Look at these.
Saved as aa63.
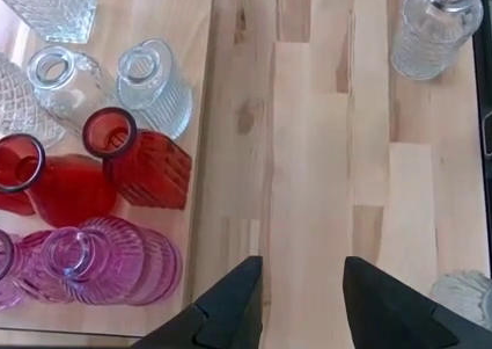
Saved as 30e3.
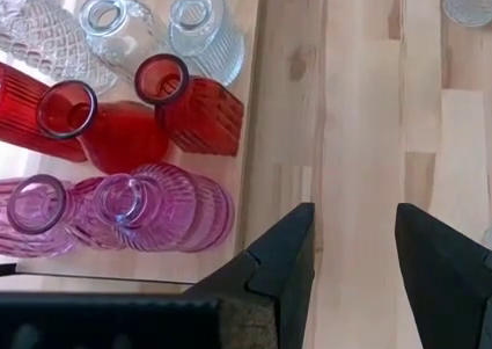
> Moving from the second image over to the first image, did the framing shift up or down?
up
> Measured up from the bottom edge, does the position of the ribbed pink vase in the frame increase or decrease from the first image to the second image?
increase
